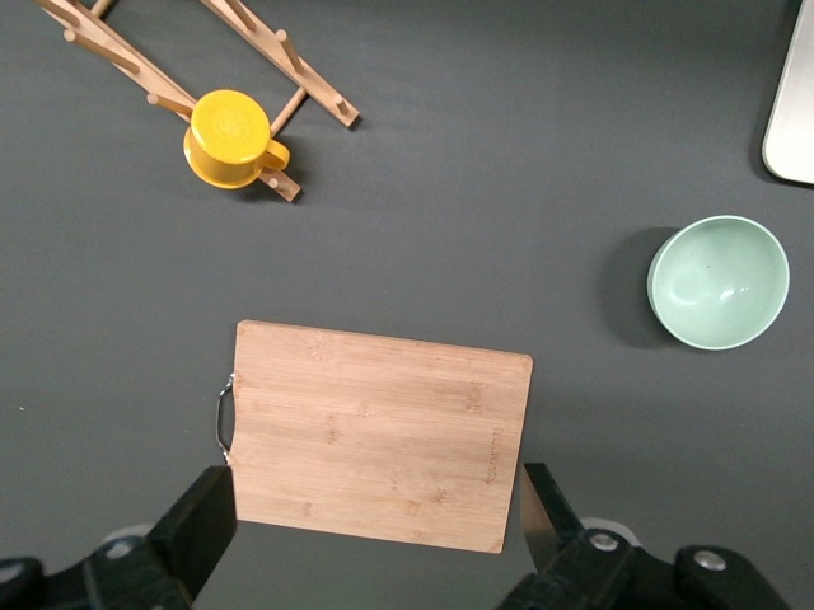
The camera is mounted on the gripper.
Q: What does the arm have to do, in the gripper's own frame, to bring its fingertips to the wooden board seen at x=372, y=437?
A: 35 mm left, 118 mm down, 391 mm forward
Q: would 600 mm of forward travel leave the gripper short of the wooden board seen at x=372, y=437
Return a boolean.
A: False
